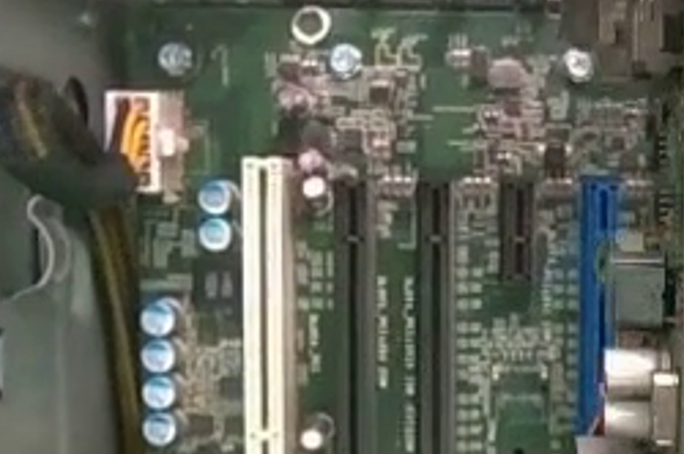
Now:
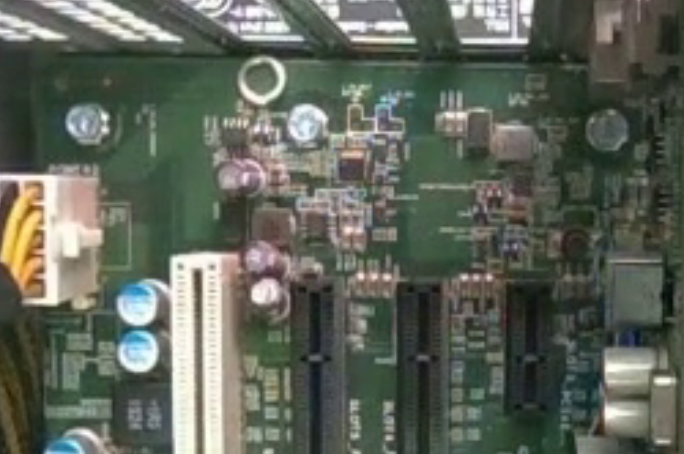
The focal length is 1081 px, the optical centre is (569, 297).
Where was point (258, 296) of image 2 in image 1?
[308, 190]
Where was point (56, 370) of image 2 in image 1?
[148, 252]
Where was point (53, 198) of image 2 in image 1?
[156, 110]
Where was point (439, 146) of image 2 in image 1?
[448, 77]
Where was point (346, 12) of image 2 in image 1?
out of view
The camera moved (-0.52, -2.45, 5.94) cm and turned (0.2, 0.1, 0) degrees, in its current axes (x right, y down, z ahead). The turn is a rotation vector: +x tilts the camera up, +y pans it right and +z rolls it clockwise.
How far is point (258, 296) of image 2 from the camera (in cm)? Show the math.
Same point in image 1: (308, 190)
Lens distortion: small
With the camera's turn undone = (308, 190) rotated by (-0.2, -0.1, 0) degrees = (306, 194)
Disparity in y = 194 − 296 = -102 px
Pixels from centre = 194 − 297 = -103 px
Depth = (focal length × move down − pixels from centre × move ahead) ÷ disparity = (1081 × (-2.45) − (-103) × 5.94) ÷ (-102) = (-2648.45 − (-611.82)) ÷ (-102) = -2036.63 ÷ (-102) = 20.0 cm
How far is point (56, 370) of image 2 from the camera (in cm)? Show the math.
Same point in image 1: (148, 252)
Lens distortion: small
With the camera's turn undone = (148, 252) rotated by (-0.2, -0.1, 0) degrees = (146, 256)
Disparity in y = 256 − 370 = -114 px
Pixels from centre = 256 − 297 = -41 px
Depth = (focal length × move down − pixels from centre × move ahead) ÷ disparity = (1081 × (-2.45) − (-41) × 5.94) ÷ (-114) = (-2648.45 − (-243.54)) ÷ (-114) = -2404.91 ÷ (-114) = 21.1 cm
